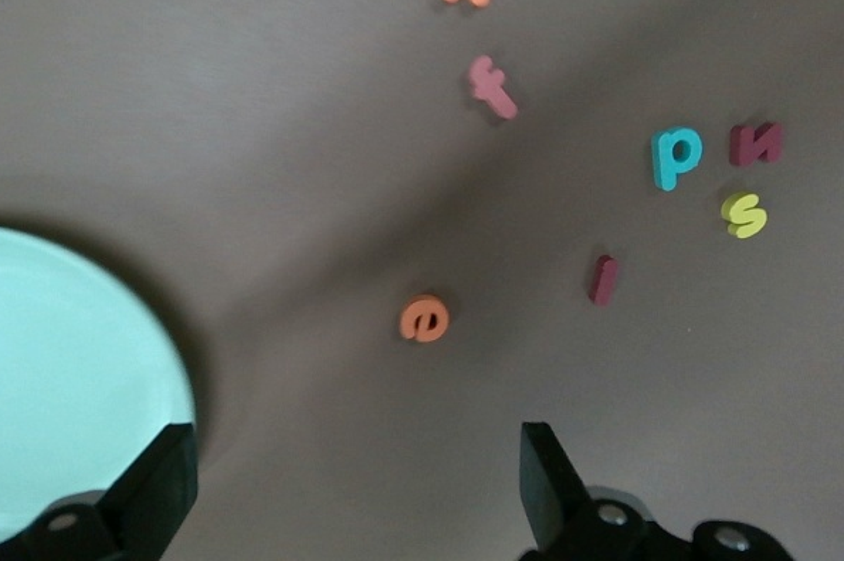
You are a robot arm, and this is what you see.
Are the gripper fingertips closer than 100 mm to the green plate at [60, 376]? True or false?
false

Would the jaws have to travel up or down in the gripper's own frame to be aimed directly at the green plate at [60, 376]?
down

